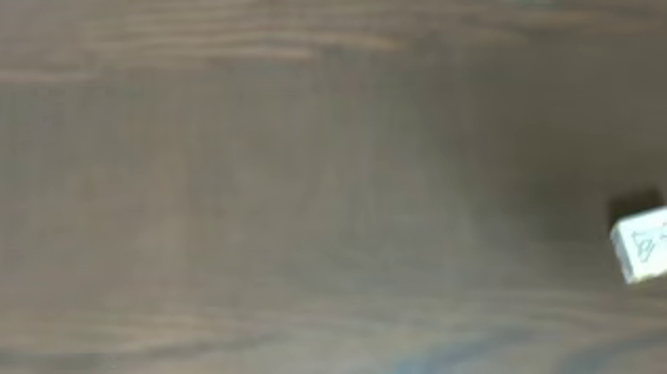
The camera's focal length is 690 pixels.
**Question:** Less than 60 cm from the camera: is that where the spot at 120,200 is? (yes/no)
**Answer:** yes

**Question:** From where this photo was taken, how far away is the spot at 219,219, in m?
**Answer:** 0.439 m

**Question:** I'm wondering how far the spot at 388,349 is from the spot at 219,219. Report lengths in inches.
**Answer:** 5.3 in

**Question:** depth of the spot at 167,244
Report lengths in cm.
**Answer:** 44.3 cm

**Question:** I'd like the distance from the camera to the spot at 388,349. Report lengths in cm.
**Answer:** 39.1 cm

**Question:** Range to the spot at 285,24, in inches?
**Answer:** 18.3 in

